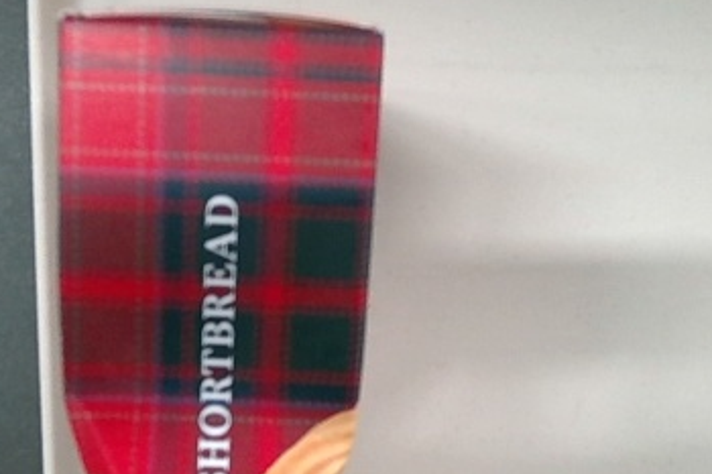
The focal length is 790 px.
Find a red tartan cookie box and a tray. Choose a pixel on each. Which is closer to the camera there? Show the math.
Red tartan cookie box: at (218, 133), depth: about 9.9 cm
Tray: at (647, 407), depth: about 22.5 cm
Compare the depths: 9.9 < 22.5
Closer to the camera: red tartan cookie box
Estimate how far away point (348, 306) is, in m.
0.104
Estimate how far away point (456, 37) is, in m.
0.210
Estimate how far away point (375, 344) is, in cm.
21.8
